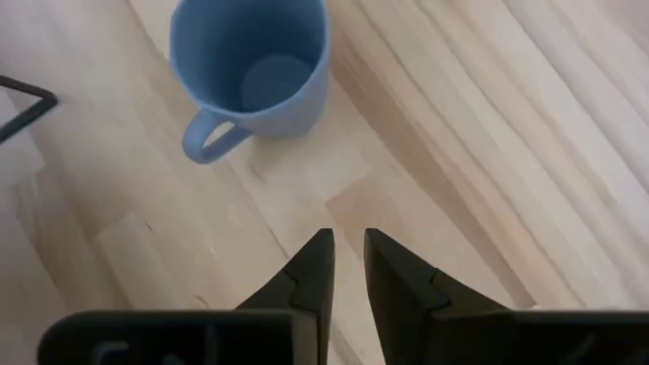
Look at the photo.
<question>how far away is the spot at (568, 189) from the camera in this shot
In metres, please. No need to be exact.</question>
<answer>0.25</answer>
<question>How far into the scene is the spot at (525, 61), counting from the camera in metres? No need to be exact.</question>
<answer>0.26</answer>
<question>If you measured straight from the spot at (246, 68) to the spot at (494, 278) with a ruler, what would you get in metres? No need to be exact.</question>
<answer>0.25</answer>
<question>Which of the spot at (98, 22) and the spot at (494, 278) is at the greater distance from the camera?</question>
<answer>spot at (98, 22)</answer>
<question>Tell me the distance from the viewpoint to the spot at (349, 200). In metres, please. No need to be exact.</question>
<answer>0.26</answer>
